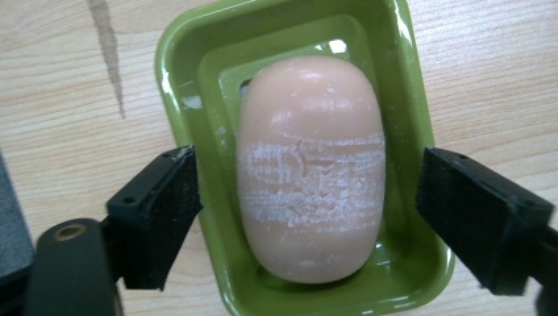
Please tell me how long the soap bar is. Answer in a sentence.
Taking its longest dimension, the soap bar measures about 3.3 in.
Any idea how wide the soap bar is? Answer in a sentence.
In reality, the soap bar is 2.1 in wide.
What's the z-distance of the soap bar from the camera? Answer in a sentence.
The soap bar has a depth from the camera of 3.4 in.
